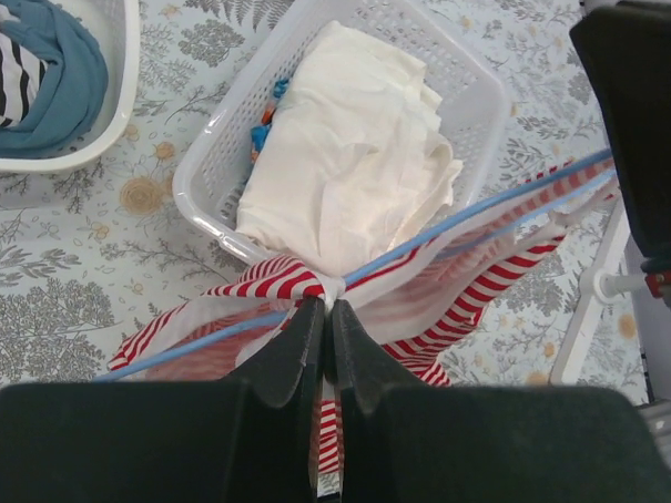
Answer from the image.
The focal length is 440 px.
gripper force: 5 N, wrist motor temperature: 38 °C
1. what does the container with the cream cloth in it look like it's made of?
white plastic
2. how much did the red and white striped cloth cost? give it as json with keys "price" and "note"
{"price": null, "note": "can't tell the price from a photo"}
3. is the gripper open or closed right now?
closed, pinching some fabric
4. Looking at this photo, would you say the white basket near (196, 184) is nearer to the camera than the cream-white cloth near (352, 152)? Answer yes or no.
yes
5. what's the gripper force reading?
the gripper force reads 5 N.
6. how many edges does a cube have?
a cube has 12 edges.
